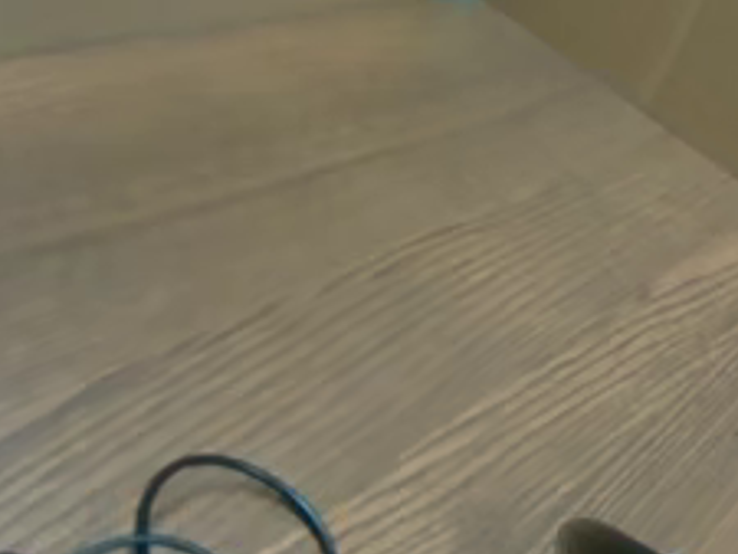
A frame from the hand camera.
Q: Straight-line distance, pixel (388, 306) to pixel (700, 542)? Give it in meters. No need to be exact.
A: 0.23
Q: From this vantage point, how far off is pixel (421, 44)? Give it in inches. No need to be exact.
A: 37
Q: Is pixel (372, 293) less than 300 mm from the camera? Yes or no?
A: No
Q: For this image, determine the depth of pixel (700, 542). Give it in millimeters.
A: 569
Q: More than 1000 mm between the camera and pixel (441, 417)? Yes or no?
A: No
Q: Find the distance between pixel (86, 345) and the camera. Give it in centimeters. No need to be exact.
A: 56
